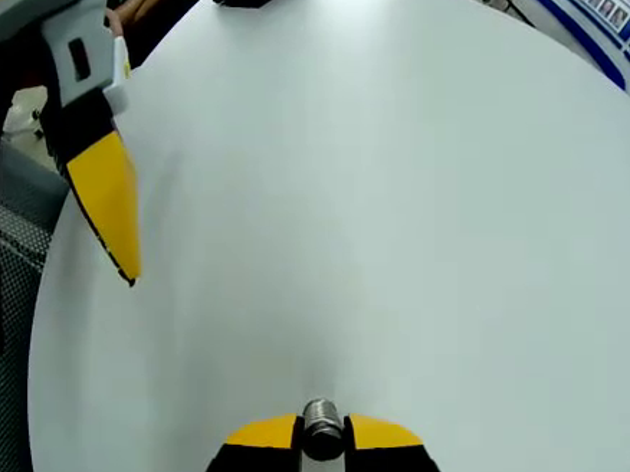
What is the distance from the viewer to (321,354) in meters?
0.144

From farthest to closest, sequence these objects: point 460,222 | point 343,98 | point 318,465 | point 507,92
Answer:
point 507,92 → point 343,98 → point 460,222 → point 318,465

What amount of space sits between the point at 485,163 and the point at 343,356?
175mm

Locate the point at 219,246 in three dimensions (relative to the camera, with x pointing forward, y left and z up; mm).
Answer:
(165, 54, -5)

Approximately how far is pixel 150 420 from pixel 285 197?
0.491ft

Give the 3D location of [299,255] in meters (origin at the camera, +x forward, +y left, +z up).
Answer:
(0.165, 0.008, -0.010)

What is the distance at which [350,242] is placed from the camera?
6.65 inches

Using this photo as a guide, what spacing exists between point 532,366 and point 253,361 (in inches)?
6.70

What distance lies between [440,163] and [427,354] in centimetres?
12.9

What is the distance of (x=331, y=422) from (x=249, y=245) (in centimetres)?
10.3

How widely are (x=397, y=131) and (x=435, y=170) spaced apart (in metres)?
0.040

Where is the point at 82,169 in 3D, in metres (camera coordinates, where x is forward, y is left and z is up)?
(0.073, 0.072, 0.023)

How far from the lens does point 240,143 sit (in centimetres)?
19.5

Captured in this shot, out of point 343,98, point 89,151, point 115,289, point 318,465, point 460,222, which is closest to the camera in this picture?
point 89,151

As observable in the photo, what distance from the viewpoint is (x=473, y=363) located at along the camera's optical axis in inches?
5.66

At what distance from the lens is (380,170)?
0.190 m

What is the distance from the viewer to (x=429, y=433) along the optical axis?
0.419 ft

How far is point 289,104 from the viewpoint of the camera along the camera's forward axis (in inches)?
8.35

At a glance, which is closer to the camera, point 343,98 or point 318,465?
point 318,465

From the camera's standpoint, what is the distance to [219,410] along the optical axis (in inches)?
5.09

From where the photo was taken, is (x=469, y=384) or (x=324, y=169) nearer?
(x=469, y=384)

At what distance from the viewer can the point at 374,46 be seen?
0.255 m

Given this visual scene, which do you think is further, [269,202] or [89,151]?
[269,202]
